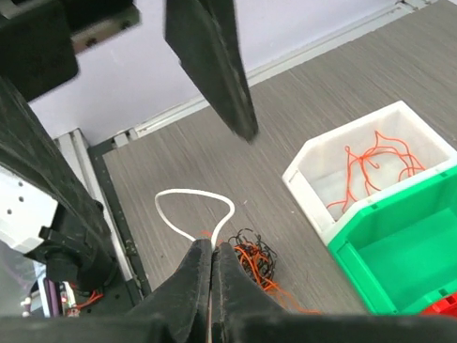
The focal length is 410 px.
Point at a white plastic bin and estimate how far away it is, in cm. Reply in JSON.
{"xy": [315, 175], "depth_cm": 56.9}
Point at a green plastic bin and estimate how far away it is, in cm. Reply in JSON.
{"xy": [446, 232], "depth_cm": 49.7}
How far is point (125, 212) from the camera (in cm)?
61.8
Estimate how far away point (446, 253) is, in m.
0.482
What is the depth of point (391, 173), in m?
0.558
